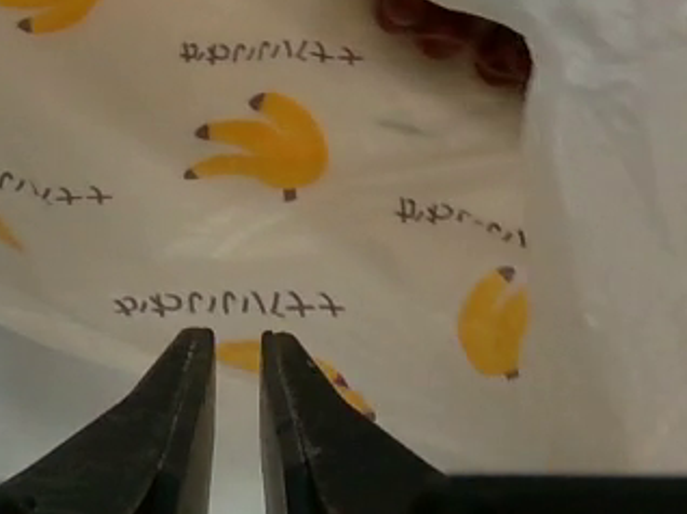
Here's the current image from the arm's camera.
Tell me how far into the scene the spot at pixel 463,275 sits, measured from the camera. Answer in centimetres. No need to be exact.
Around 31 cm
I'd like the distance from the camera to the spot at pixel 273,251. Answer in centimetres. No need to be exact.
Around 31 cm
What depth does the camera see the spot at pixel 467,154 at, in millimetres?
Around 319 mm
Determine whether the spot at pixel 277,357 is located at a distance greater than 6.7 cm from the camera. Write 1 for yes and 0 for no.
1
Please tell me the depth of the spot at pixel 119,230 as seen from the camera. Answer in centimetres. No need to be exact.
Around 29 cm
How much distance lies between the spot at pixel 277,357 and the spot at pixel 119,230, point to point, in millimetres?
Around 184 mm
